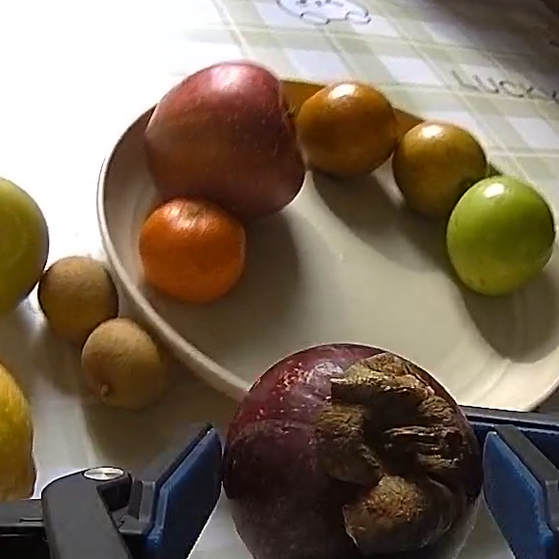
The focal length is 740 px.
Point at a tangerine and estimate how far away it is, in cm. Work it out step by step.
Location: (193, 250)
Edge pixels: (138, 246), (247, 257)
Apparent size = √((247 - 138)² + (257 - 246)²) = 110 px
Physical size ≈ 3.8 cm
Distance = focal length × physical size / apparent size = 740 × 3.8 / 110 = 25.6 cm
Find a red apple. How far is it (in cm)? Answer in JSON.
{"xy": [222, 139], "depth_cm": 25.5}
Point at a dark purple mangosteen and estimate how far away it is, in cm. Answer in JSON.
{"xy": [306, 459], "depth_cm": 12.9}
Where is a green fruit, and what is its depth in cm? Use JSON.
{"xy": [499, 235], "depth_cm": 29.3}
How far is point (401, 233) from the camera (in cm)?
32.5
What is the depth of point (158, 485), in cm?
10.9
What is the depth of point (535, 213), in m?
0.295
